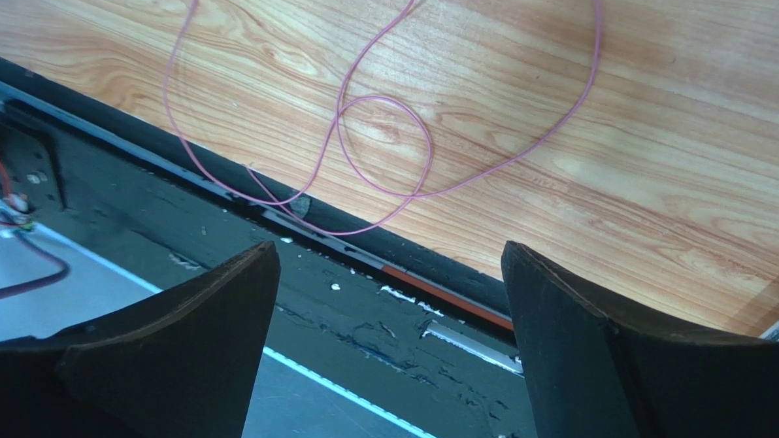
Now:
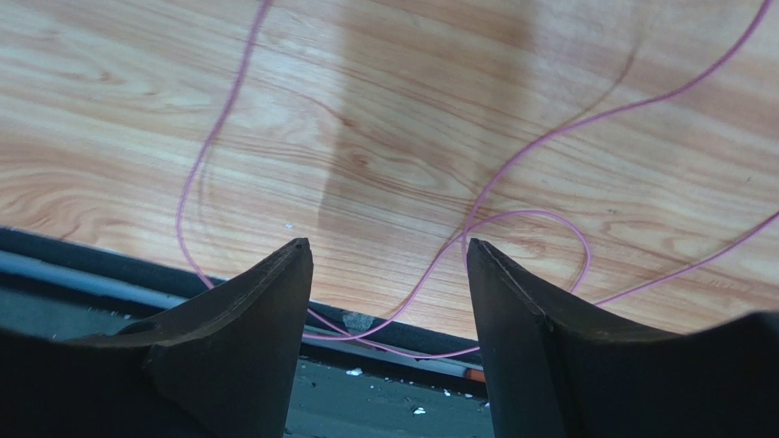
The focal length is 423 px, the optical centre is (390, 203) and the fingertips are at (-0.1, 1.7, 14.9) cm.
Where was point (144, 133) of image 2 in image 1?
[153, 30]
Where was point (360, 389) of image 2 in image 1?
[291, 257]
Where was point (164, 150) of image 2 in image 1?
[165, 43]
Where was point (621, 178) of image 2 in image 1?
[440, 72]
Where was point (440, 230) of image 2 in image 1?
[325, 113]
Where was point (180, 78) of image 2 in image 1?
out of view
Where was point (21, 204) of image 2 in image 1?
[97, 80]
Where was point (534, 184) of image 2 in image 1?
[380, 75]
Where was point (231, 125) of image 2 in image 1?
[196, 24]
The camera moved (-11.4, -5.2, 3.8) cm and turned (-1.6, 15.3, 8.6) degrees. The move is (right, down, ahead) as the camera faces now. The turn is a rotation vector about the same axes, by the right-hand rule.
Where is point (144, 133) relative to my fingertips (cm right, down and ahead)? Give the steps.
Same point in image 1: (153, 30)
Lens distortion: small
Without the rotation = (153, 30) rotated by (1.6, -15.3, -8.6) degrees = (-64, 30)
Parallax in x = -64 - 144 = -208 px
Pixels from centre = -64 - 390 = -454 px
Depth = (focal length · move right - pixels from centre · move ahead) / parallax = (423 · (-11.4) - (-454) · 3.8) / (-208) = (-4822.2 - (-1725.2)) / (-208) = -3097 / (-208) = 14.9 cm
Right of the camera = (x - centre x) · depth / focal length = (144 - 390) · 14.9 / 423 = -8.7 cm
Down from the camera = (y - centre y) · depth / focal length = (133 - 203) · 14.9 / 423 = -2.5 cm
Offset = (right, down, depth) - fingertips = (-8.7, -2.5, 14.9) - (-0.1, 1.7, 14.9) = (-8.6, -4.2, 0.0) cm
Between the fingers? no
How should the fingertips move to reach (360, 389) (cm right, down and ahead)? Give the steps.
Same point in image 1: (291, 257)
Lens distortion: small
Without the rotation = (291, 257) rotated by (1.6, -15.3, -8.6) degrees = (171, 275)
Parallax in x = 171 - 360 = -189 px
Pixels from centre = 171 - 390 = -219 px
Depth = (focal length · move right - pixels from centre · move ahead) / parallax = (423 · (-11.4) - (-219) · 3.8) / (-189) = (-4822.2 - (-832.2)) / (-189) = -3990 / (-189) = 21.1 cm
Right of the camera = (x - centre x) · depth / focal length = (360 - 390) · 21.1 / 423 = -1.5 cm
Down from the camera = (y - centre y) · depth / focal length = (389 - 203) · 21.1 / 423 = 9.3 cm
Offset = (right, down, depth) - fingertips = (-1.5, 9.3, 21.1) - (-0.1, 1.7, 14.9) = (-1.4, 7.6, 6.2) cm
Between the fingers? no
